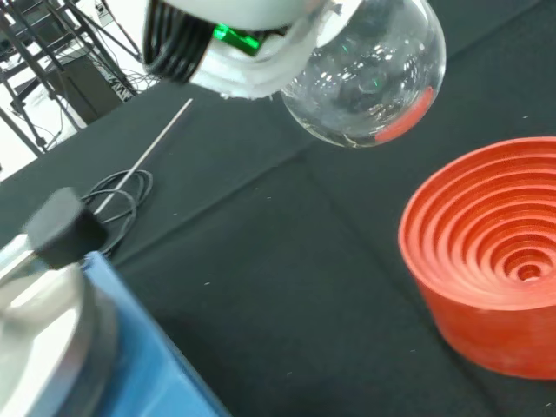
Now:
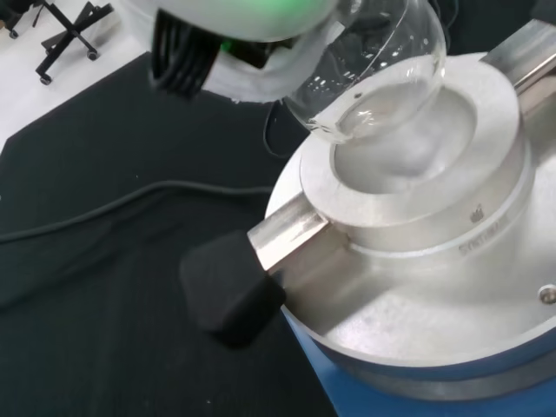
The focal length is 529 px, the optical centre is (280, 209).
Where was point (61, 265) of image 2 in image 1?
out of view
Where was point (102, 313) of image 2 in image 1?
out of view
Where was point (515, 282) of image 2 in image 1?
out of view
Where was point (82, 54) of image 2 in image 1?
out of view
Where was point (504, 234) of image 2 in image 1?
out of view
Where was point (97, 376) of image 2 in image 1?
out of view
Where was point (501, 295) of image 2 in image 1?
out of view
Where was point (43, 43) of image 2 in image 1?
out of view
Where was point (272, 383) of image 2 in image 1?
out of view
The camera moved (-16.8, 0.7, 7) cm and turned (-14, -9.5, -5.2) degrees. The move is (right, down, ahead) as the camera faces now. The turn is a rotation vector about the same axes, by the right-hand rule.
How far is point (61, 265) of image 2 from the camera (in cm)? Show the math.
Match in image 1: out of view, so can't triangulate
Depth by eye ~ 46.6 cm
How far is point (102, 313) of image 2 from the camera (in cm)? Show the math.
Match in image 1: out of view, so can't triangulate
Depth by eye ~ 40.1 cm
